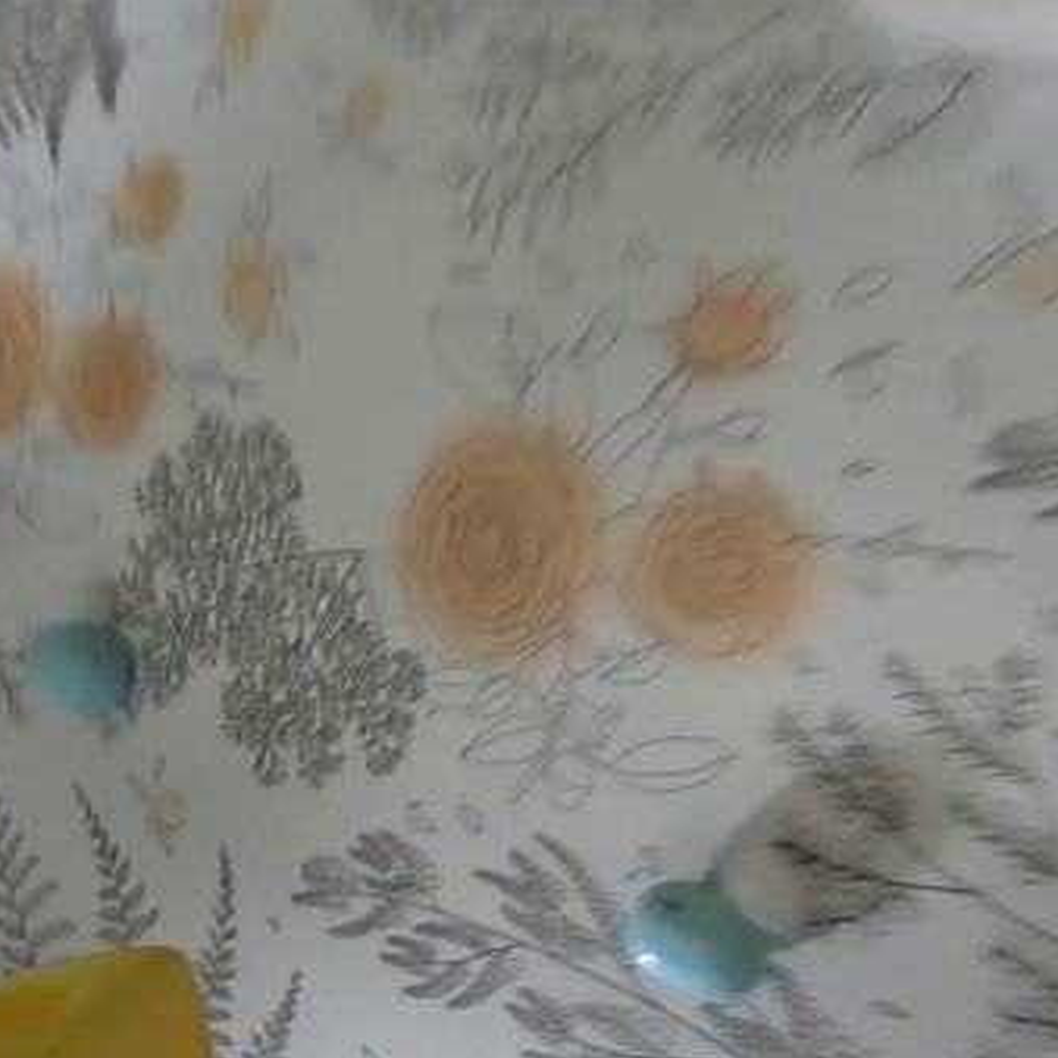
Is the tiny pale-blue earbud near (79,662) slimmer than 1 cm? Yes or no?

no

answer left or right: which way must the tiny pale-blue earbud move to be horizontally centred in the image?

right

